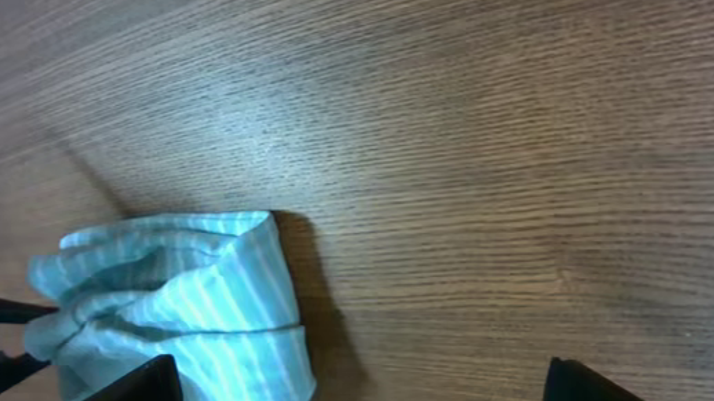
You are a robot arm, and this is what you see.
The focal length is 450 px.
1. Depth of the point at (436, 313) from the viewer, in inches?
7.4
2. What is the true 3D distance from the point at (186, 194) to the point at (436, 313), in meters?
0.140
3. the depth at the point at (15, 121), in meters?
0.284
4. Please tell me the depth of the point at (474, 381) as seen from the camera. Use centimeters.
18.5
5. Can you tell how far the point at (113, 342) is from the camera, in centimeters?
21.3
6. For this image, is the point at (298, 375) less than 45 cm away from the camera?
Yep.
